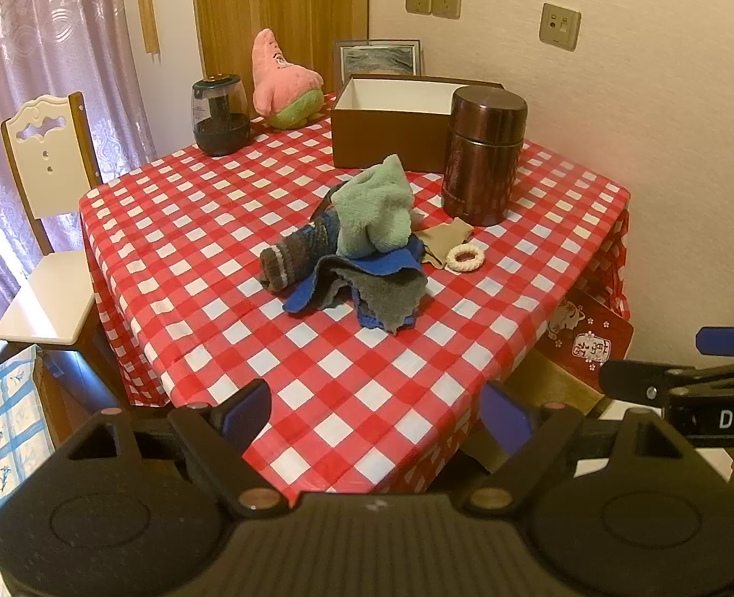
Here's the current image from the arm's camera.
Give me the depth of the pink plush toy at (281, 80). Measure in cm.
=> ~74.7 cm
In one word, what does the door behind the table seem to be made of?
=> Wood
Which is the far one, the brown metal jar at (485, 155) or the open brown box at (382, 133)?
=> The open brown box
Check if the grey cloth at (387, 292) is closer to camera than the tan cloth at (442, 237). Answer yes or no.
=> Yes
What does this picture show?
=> A robot gripper faces a table with a red and white checked cover, holding a pile of cloths, a pink plush toy, an open box and a brown canister.
the green towel at (374, 208) vs the table at (175, 250), which is further away
=> The table
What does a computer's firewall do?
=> Blocks unwanted network traffic
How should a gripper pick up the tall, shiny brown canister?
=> Grip its sides firmly, keeping it upright.
